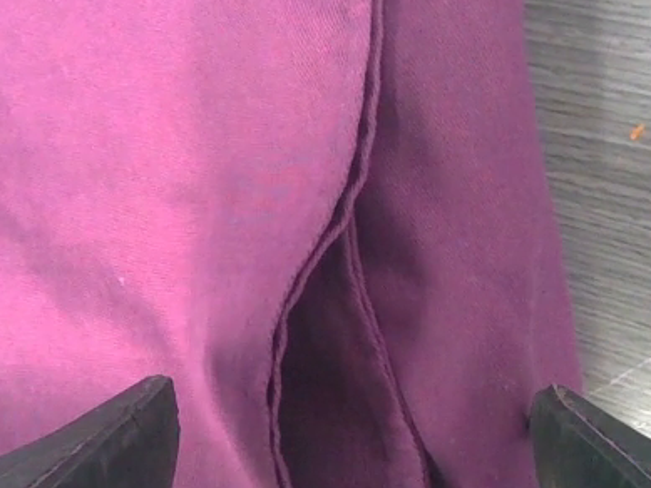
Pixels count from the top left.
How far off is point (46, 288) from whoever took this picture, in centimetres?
It's about 20.7 cm away.

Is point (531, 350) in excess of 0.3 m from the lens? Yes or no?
no

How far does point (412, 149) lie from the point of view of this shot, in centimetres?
About 14.6 cm from the camera.

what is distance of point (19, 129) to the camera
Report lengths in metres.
Estimated at 0.206 m.

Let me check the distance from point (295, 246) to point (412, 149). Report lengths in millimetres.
Just about 31 mm.

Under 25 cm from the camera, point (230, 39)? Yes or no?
yes

